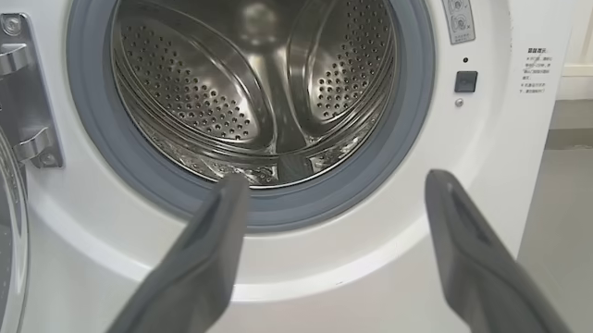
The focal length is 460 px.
Measured from the camera, the farther of point (277, 129) and point (35, 92) is point (277, 129).
In this image, the depth of the drum at (252, 57) is roughly 0.72 m.
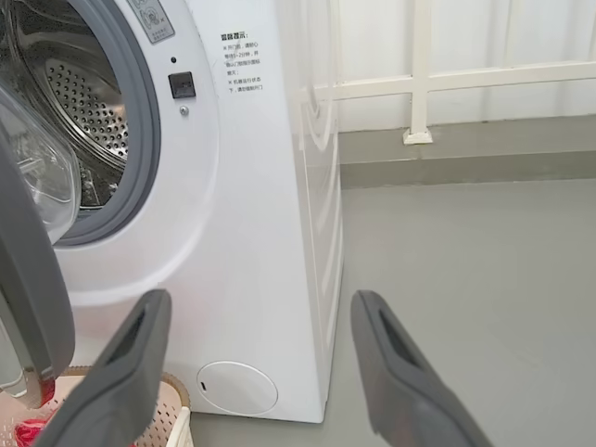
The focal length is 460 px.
Measured from the camera, the farther of the white railing at (424, 72) and point (348, 402) is the white railing at (424, 72).
In this image, the depth of the white washing machine at (247, 220) is roughly 0.43 m.
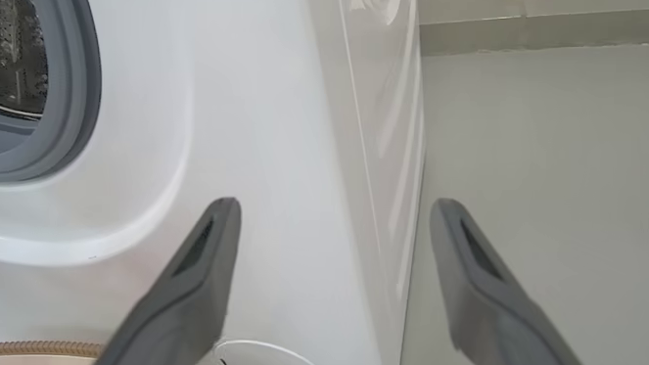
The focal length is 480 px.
Measured from the camera, the farther of point (488, 4) and point (80, 85) is point (488, 4).
In this image, the depth of point (509, 88) is roughly 0.83 m.
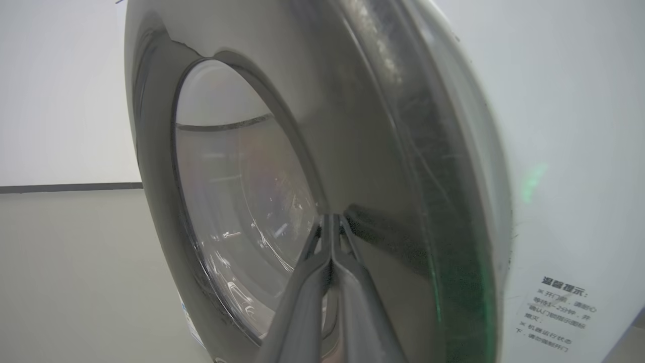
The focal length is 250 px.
Measured from the camera, the farther of point (577, 249) and point (98, 333) is point (98, 333).
In this image, the depth of point (548, 181) is roughly 0.10 m.
